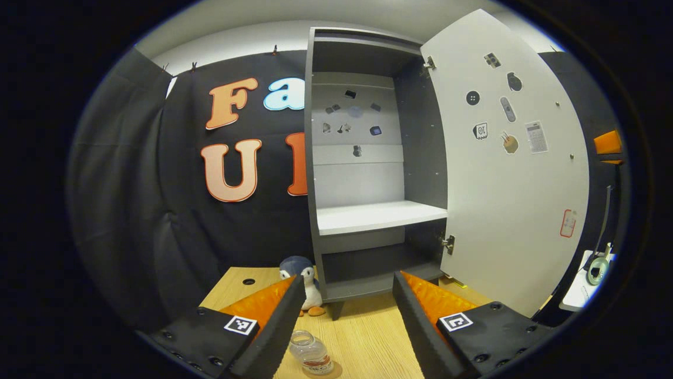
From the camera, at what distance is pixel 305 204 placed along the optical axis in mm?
858

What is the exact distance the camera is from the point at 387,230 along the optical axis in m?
0.69

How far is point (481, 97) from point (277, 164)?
818 mm

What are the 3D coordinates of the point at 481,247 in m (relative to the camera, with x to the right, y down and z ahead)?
(0.317, 0.145, 0.302)

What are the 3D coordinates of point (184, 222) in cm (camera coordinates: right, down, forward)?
(-81.4, 19.3, 74.0)

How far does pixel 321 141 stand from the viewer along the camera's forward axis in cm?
68.6

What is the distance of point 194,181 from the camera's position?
781 mm

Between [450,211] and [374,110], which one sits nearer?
[450,211]

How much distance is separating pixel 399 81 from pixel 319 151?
47.7 cm

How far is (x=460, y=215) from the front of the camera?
383 millimetres

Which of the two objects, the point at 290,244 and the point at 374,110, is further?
the point at 290,244

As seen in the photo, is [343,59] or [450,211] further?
[343,59]

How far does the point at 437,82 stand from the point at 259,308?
2.063 ft

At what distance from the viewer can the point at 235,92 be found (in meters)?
0.78

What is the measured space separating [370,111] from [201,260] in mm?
1219

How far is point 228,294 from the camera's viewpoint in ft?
1.79

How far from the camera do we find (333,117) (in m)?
0.68

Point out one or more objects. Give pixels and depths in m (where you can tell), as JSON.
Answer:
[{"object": "pale grey cabinet door", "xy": [510, 214]}, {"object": "round brown coaster", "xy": [336, 369]}, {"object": "tall dark grey cabinet", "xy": [322, 154], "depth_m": 0.670}]
